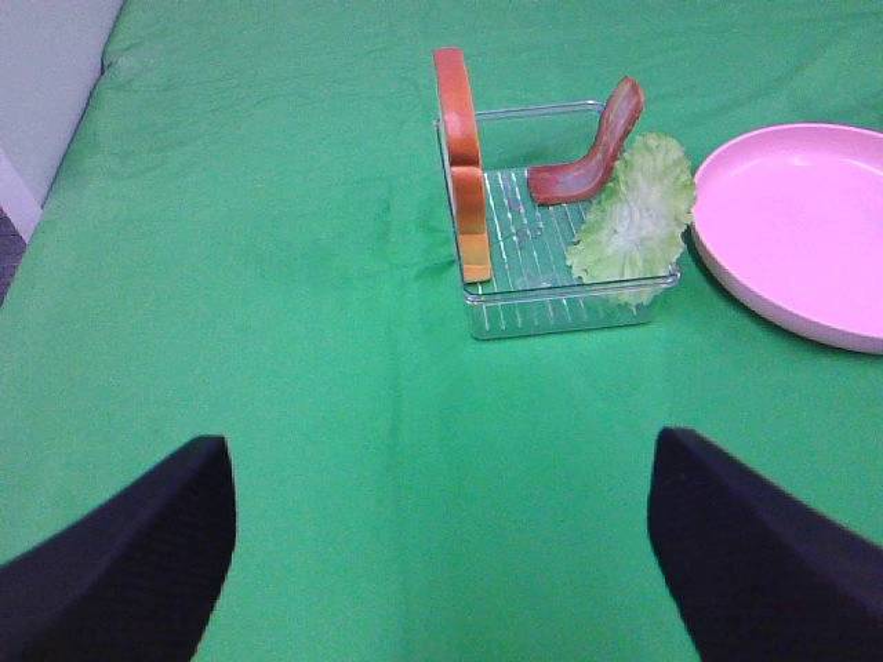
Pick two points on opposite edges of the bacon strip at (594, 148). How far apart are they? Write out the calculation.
Actual size: about 10.3 cm
Edges: (539, 203), (643, 102)
Size in pixels = sqrt((643 - 539)^2 + (203 - 102)^2) = 145 px
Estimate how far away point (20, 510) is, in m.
0.381
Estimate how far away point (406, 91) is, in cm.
63.7
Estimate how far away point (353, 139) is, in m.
0.591
